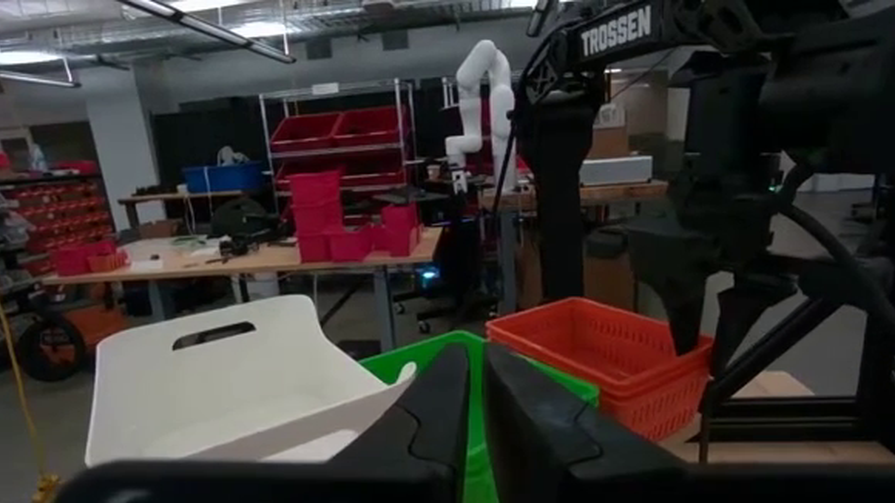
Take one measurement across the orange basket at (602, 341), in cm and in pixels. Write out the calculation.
Actual size ≈ 17.4 cm
Edge pixels: (487, 324), (701, 395)
Size in the image = √((701 - 487)² + (395 - 324)²) = 225 px
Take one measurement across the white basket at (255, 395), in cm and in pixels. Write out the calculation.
Actual size ≈ 16.5 cm
Edge pixels: (96, 382), (374, 377)
Size in the image = √((374 - 96)² + (382 - 377)²) = 278 px
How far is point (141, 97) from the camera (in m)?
4.886
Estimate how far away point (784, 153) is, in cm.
31.7
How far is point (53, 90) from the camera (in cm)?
480.4
